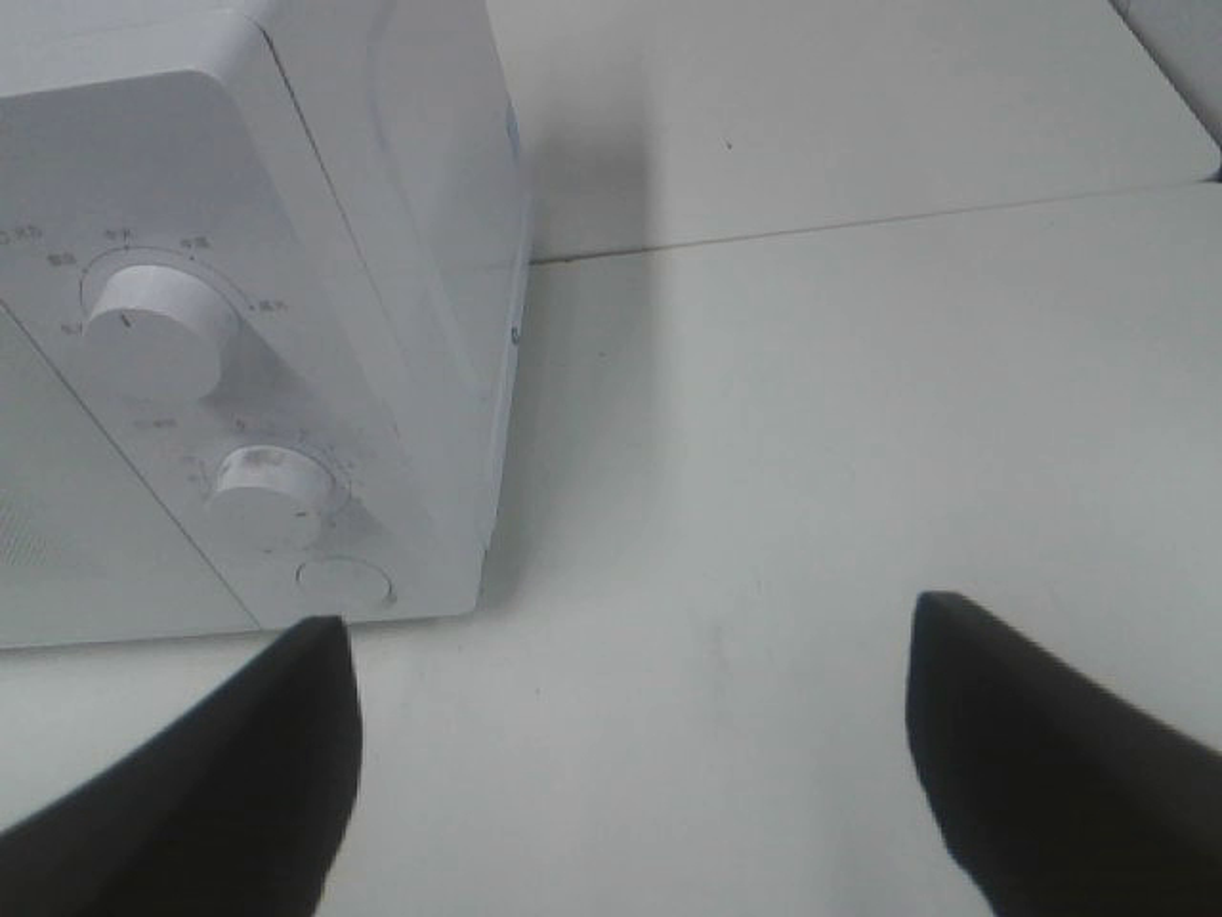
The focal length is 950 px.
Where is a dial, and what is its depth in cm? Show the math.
Pixel: (159, 329)
Edges: (139, 397), (181, 272)
Span in pixels = √((181 − 139)² + (397 − 272)²) = 132 px
Real span ≈ 3.8 cm
Depth = focal length × real span ÷ span in pixels = 950 × 3.8 ÷ 132 = 27.3 cm
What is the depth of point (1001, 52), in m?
0.672
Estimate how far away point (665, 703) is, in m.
0.364
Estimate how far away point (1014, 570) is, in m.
0.390
